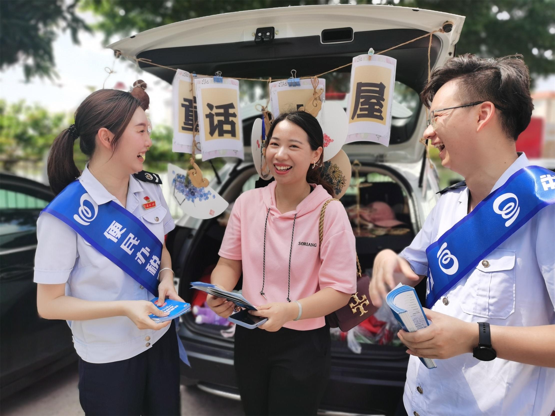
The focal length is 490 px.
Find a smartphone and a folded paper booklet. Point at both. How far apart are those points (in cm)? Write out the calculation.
Smartphone: pixel (247, 319), depth ≈ 131.2 cm
Folded paper booklet: pixel (408, 312), depth ≈ 104.5 cm
Difference in the image plane ≈ 37.1 cm
Depth difference = 131.2 − 104.5 = 26.7 cm
Distance = √(difference in the image plane² + depth difference²) = √(37.1² + 26.7²) = 45.7 cm
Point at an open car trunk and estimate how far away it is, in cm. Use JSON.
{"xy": [308, 51], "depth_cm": 155.5}
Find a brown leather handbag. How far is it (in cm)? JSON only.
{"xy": [356, 299], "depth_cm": 145.5}
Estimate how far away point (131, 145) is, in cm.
135.1
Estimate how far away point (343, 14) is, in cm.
146.3
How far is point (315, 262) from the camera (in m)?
1.387
